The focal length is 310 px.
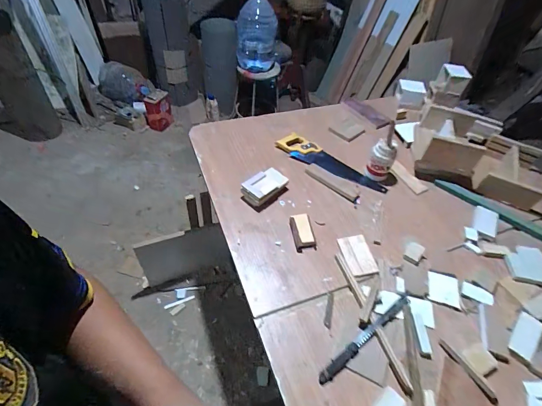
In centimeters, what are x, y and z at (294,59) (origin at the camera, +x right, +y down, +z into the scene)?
(17.0, -105.9, 230.5)

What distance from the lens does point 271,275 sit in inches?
31.88

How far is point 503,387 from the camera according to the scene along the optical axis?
2.176 ft

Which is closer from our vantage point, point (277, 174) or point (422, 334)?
point (422, 334)

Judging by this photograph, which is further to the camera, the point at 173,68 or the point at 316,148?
the point at 173,68

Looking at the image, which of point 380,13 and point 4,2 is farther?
point 380,13

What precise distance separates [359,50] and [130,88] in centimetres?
172.8

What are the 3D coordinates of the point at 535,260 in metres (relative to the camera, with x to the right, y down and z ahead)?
(0.743, 0.163, 0.881)

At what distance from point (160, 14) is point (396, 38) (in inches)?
62.68

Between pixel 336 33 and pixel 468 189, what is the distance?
6.397 feet

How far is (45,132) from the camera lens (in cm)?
209.6

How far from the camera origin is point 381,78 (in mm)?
2483

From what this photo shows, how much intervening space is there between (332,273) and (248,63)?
1.507 meters

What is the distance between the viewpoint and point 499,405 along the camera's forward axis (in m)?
0.638

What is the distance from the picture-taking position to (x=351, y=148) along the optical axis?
1.210 m

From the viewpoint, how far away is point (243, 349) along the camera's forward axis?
1.346m

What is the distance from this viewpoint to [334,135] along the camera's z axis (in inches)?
47.14

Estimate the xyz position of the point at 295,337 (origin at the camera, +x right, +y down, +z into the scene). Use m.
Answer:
(0.054, 0.303, 0.705)

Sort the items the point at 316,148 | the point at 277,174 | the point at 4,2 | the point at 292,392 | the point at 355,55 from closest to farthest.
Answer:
1. the point at 292,392
2. the point at 277,174
3. the point at 316,148
4. the point at 4,2
5. the point at 355,55

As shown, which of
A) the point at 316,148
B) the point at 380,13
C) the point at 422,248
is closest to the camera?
the point at 422,248

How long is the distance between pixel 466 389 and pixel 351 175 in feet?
2.101

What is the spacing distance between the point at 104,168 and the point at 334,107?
4.799 feet

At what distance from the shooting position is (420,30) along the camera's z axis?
6.812ft
